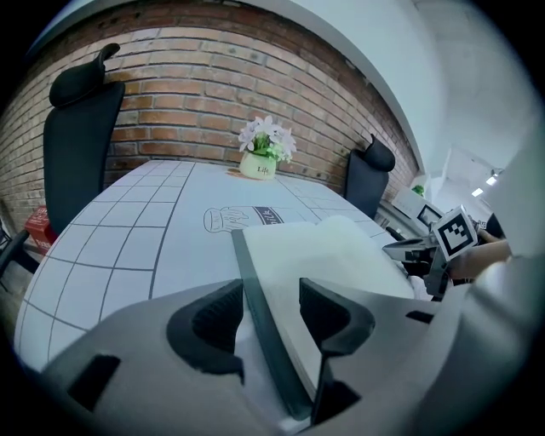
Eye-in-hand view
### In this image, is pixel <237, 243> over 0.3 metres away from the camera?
Nope.

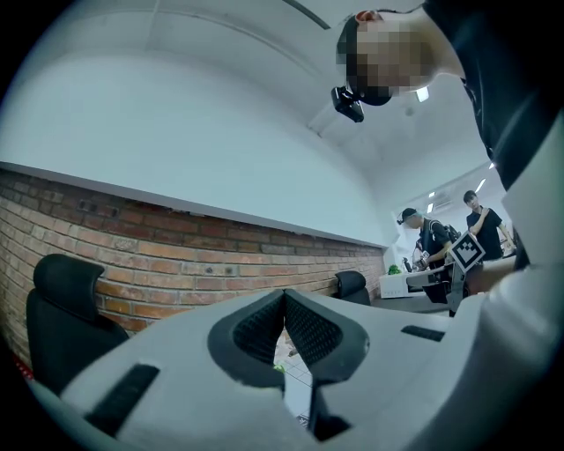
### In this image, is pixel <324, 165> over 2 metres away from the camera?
Nope.

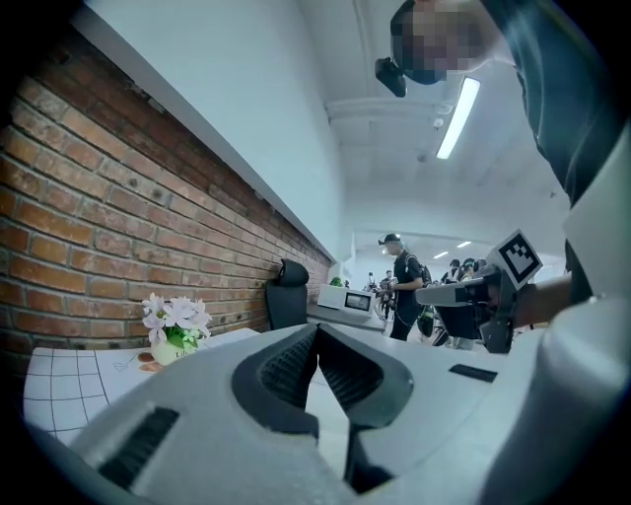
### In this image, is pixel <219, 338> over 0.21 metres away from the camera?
Yep.

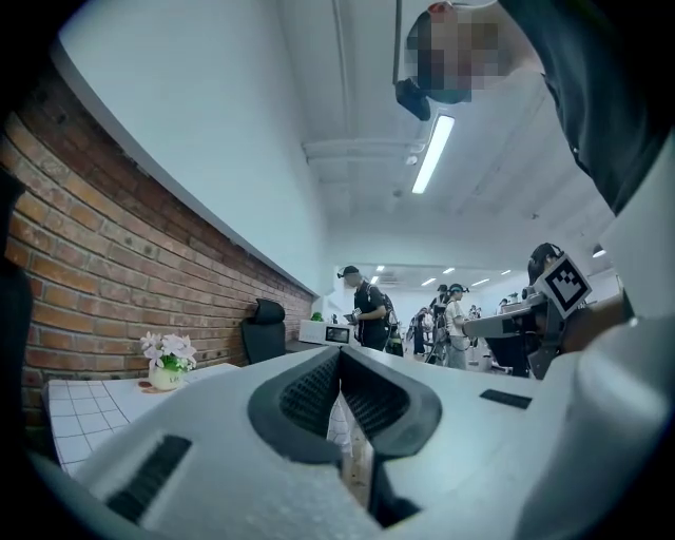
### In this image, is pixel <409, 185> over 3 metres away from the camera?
Nope.

